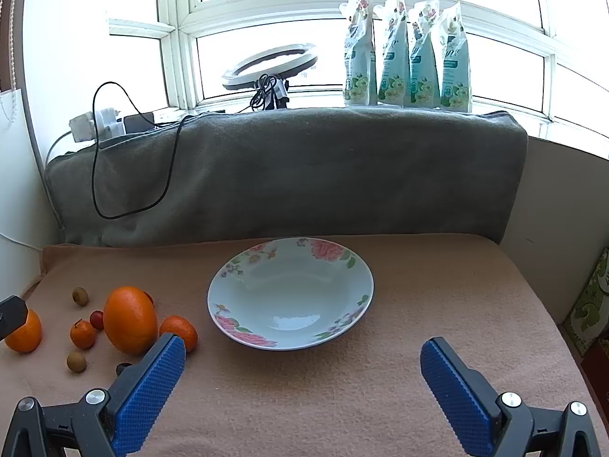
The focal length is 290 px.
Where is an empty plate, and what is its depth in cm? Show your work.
Position in the image: (226, 309)
Opposite edges: (208, 307), (374, 280)
Apparent size = sqrt((374 - 208)^2 + (307 - 280)^2) = 168 px
True size ≈ 17.9 cm
Depth = focal length * true size / apparent size = 290 * 17.9 / 168 = 30.9 cm
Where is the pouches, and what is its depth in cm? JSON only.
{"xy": [405, 52], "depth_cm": 38.2}
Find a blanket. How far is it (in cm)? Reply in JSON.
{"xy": [323, 426], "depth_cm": 19.9}
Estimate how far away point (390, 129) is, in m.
0.31
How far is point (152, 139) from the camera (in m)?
0.34
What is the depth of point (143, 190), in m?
0.37
